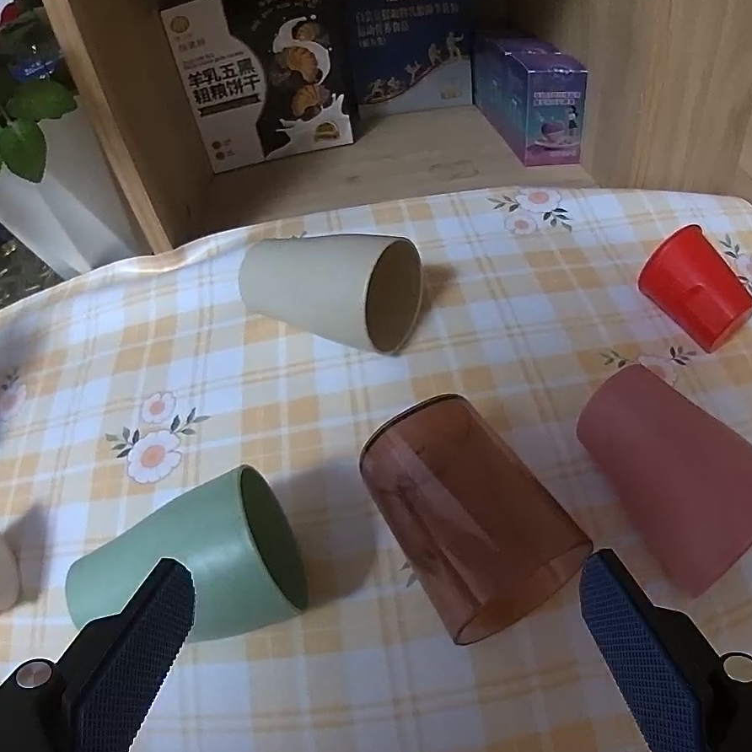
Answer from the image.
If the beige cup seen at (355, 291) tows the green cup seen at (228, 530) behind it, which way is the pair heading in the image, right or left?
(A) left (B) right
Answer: B
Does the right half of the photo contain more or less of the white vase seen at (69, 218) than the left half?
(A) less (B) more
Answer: A
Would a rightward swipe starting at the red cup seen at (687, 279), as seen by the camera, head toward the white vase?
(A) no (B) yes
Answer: A
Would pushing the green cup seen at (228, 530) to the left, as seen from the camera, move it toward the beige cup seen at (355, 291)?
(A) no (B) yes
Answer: A
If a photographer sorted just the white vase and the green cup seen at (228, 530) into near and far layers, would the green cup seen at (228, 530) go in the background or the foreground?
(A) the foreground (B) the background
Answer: A
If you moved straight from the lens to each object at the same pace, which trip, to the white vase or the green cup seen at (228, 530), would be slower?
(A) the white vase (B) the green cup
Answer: A
